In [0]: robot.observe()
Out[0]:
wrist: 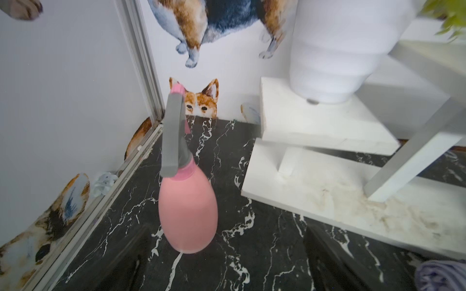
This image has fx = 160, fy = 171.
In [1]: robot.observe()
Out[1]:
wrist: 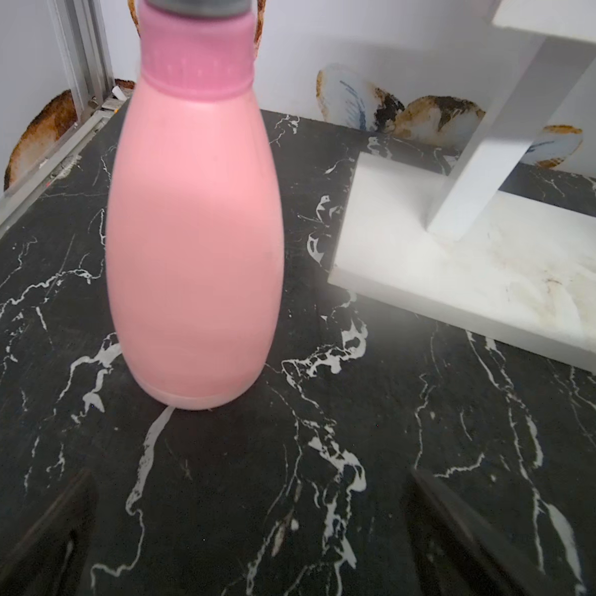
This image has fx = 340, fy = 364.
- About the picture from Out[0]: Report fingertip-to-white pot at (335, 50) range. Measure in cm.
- 20.3 cm
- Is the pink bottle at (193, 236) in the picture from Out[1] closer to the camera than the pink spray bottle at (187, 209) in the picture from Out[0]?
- yes
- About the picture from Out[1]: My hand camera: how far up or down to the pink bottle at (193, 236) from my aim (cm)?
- 5.9 cm up
